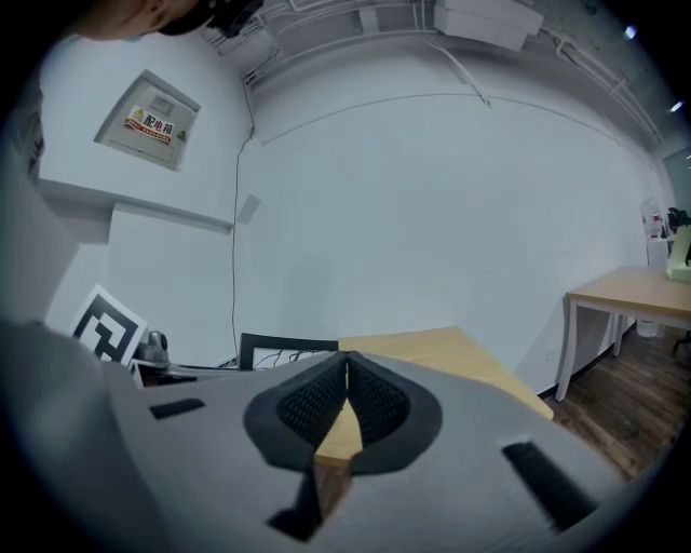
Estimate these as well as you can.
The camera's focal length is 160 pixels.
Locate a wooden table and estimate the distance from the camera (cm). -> column 432, row 352, 49.7 cm
